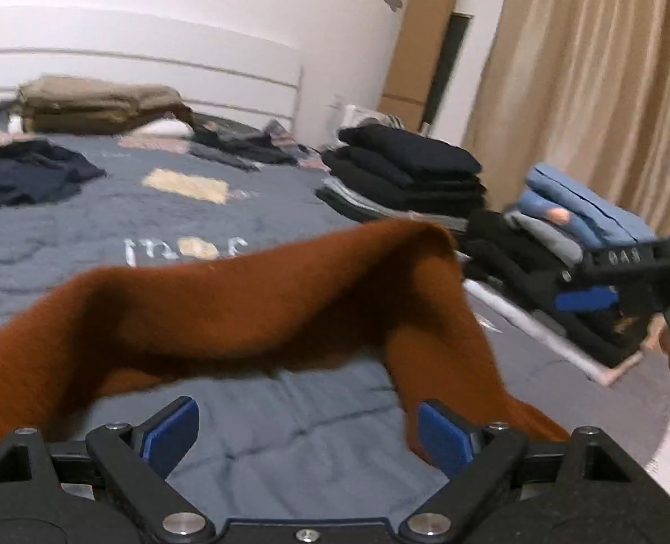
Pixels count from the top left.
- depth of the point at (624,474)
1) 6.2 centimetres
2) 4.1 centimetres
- 1
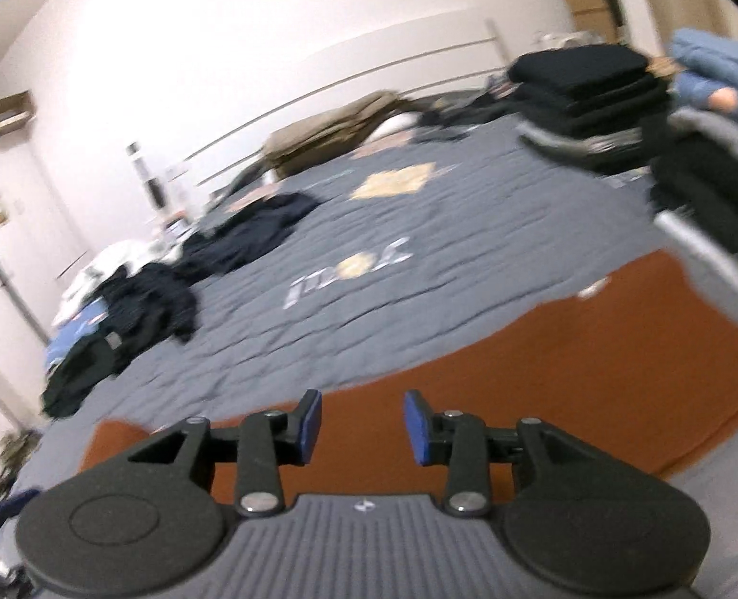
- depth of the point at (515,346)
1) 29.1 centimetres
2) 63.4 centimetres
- 1
